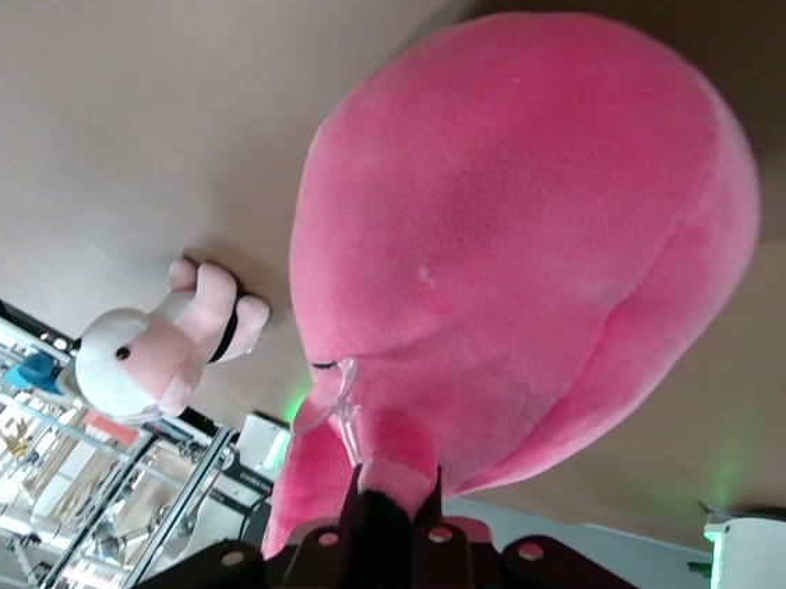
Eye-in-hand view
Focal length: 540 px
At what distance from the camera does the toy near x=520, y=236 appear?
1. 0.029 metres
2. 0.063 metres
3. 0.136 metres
3.
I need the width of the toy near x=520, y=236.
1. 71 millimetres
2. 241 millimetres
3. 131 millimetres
3.
